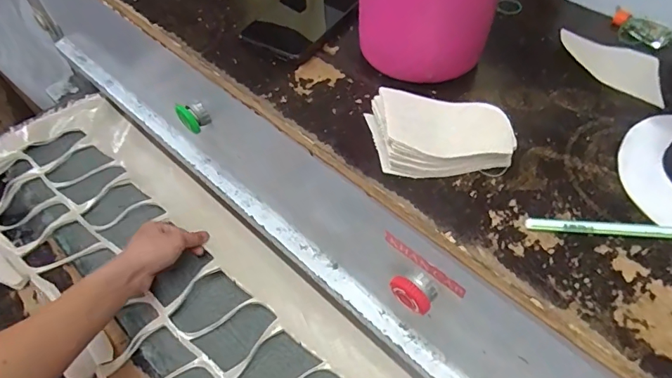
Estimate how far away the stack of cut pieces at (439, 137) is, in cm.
35.5
